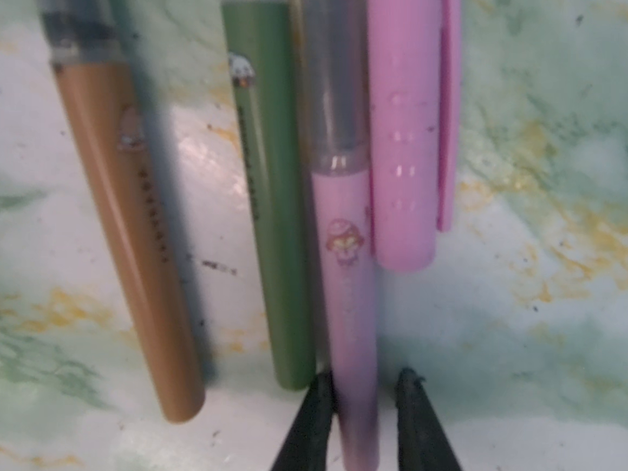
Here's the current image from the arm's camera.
1. Give me the depth of the pink pen located at (x=347, y=261). (in inches) A rough figure will do. Digits only.
3
